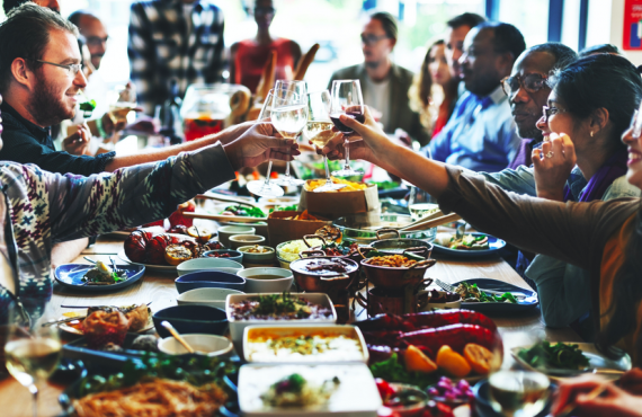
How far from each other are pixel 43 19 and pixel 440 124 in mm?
3483

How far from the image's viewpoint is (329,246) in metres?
1.95

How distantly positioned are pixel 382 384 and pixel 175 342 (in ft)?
1.48

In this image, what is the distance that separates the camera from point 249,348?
1.22 m

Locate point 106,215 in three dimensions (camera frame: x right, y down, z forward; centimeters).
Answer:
(-66, 2, 192)

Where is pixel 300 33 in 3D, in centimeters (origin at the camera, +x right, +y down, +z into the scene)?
(-23, -190, 681)

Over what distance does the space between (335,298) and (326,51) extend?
5.72 m

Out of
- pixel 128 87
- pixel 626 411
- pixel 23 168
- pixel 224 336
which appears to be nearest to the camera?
pixel 626 411

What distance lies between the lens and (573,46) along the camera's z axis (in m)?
5.09

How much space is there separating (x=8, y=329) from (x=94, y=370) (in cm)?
21

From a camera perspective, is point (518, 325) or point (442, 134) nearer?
point (518, 325)

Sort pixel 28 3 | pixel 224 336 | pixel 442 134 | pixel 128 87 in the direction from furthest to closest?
pixel 442 134 > pixel 128 87 > pixel 28 3 > pixel 224 336

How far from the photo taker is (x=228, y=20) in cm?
674

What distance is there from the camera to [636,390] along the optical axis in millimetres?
1121

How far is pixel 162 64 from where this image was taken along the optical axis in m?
5.40

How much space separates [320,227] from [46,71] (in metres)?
1.17

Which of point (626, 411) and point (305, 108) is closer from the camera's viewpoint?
point (626, 411)

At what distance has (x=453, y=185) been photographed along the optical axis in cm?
160

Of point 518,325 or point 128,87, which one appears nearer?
point 518,325

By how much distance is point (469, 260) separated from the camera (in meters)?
2.32

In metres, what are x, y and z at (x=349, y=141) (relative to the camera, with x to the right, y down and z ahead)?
(0.10, -0.22, 2.11)

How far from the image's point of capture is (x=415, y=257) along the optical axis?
5.52 ft

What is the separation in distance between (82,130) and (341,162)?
4.59ft
